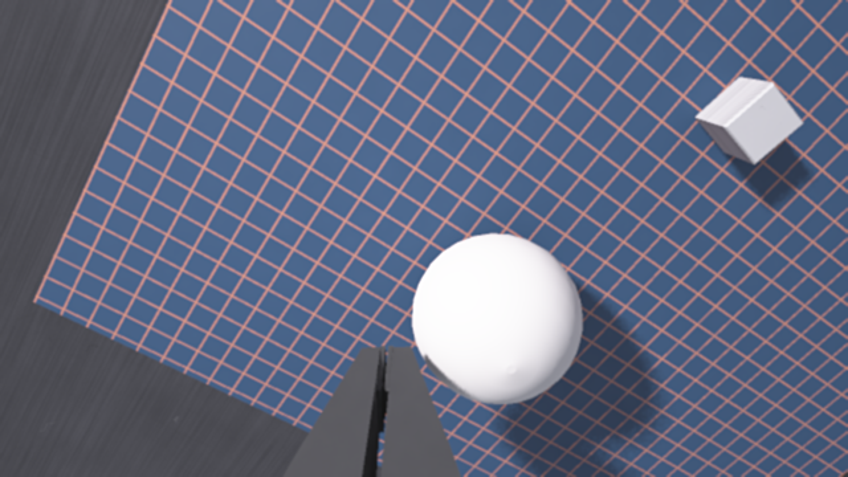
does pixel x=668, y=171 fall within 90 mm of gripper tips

no

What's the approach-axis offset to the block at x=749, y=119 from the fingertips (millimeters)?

Around 27 mm forward.

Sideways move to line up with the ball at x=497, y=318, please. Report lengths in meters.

Around 0.030 m to the right.

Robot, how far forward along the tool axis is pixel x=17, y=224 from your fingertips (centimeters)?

4.3 cm along the approach axis.

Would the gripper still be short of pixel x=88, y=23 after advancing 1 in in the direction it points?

yes

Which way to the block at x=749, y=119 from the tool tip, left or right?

Right.

